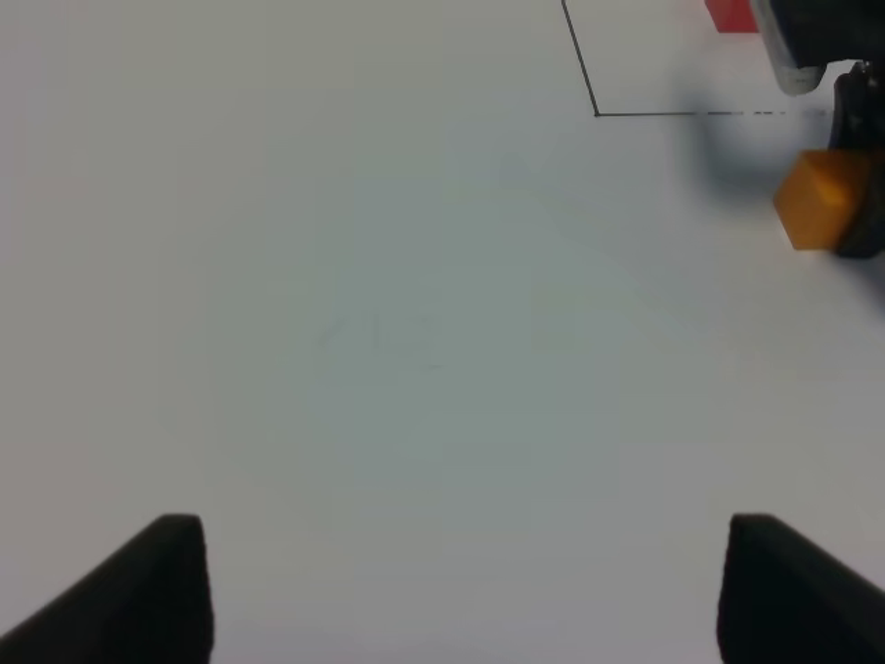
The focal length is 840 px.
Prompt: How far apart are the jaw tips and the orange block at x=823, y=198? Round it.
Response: 41 centimeters

